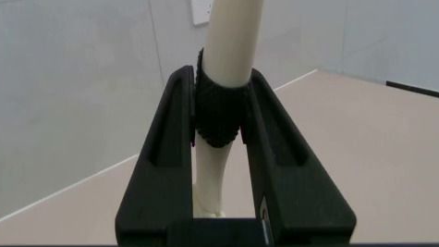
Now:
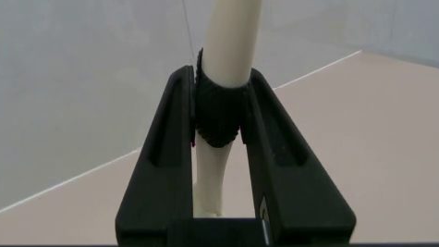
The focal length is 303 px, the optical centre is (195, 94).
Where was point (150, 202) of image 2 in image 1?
on the gripper
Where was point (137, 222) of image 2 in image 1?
on the gripper
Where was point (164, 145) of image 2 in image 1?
on the gripper
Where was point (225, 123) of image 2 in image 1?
on the gripper
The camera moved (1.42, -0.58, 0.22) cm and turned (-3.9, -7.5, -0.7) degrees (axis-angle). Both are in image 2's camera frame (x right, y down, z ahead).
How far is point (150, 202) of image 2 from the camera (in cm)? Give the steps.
In image 1: it moves with the camera, so can't triangulate
Depth by eye ≈ 6.7 cm
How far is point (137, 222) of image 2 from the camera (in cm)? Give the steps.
In image 1: it moves with the camera, so can't triangulate
Depth by eye ≈ 6.2 cm
